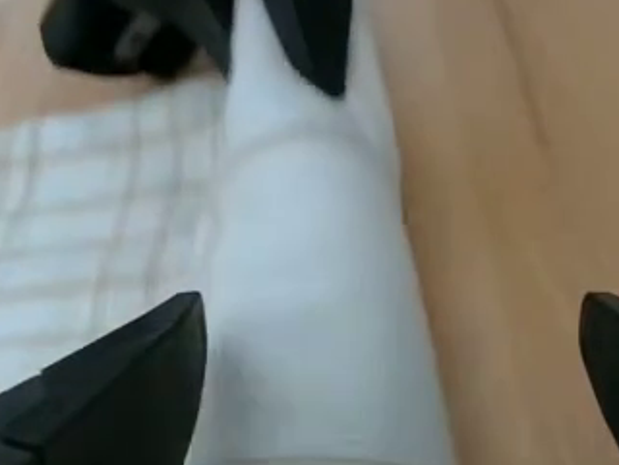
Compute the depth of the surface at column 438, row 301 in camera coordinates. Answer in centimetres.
Approx. 18.3 centimeters
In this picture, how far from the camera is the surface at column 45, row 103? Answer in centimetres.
Approx. 30.1 centimeters
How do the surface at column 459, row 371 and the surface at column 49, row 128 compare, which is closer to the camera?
The surface at column 459, row 371
